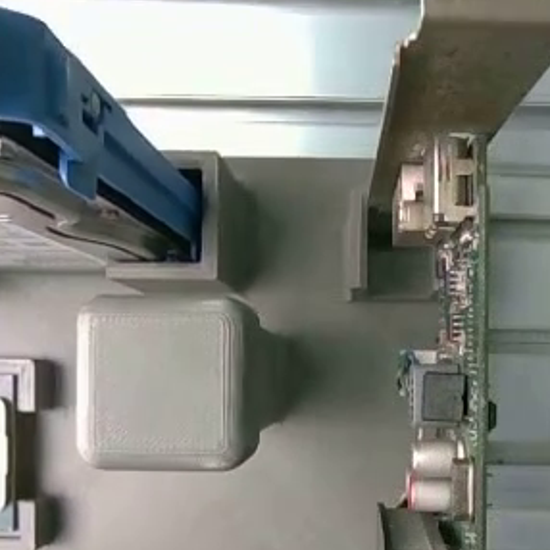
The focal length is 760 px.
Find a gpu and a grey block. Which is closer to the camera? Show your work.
Gpu: at (449, 472), depth ≈ 14.5 cm
Grey block: at (168, 385), depth ≈ 12.2 cm
Comparison: 12.2 < 14.5
Closer: grey block
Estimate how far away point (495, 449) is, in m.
0.270
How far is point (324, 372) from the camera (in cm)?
26.4
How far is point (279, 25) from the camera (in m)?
0.265
